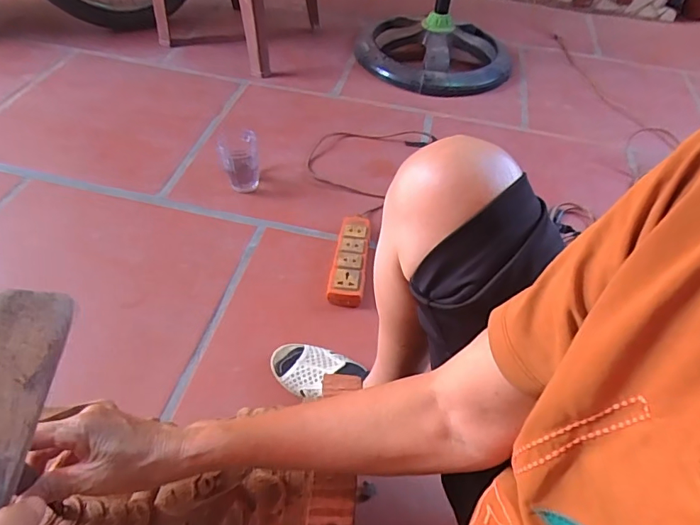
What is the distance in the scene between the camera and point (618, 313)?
0.769 ft

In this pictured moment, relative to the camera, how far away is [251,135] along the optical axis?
979 millimetres

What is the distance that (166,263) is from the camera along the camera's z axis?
85.6 centimetres

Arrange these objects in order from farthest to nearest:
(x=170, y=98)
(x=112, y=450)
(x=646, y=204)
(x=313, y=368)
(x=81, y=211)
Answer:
(x=170, y=98) > (x=81, y=211) > (x=313, y=368) > (x=112, y=450) > (x=646, y=204)

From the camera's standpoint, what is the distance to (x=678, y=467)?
184mm

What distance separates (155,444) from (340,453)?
0.147 m

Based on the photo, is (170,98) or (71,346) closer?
(71,346)

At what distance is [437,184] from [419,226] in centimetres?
3.6

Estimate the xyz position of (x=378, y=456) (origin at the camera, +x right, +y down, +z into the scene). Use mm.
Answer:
(22, 152, 364)

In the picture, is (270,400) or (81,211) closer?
(270,400)

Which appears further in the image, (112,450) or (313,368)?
(313,368)

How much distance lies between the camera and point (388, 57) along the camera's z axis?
1.374m

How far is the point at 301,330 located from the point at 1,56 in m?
1.272

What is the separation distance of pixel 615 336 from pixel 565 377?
0.040 metres

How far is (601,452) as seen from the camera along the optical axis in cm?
25.2

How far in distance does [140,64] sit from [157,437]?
4.275 feet

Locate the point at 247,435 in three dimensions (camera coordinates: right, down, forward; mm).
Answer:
(-83, 140, 375)

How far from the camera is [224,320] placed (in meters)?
0.767

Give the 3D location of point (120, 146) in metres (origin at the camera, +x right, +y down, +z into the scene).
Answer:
(-0.555, -0.281, 1.123)

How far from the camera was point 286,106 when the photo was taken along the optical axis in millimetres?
1237

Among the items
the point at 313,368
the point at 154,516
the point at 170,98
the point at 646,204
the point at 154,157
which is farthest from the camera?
the point at 170,98

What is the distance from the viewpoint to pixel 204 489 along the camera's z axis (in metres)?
0.421

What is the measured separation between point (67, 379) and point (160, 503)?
0.371 meters
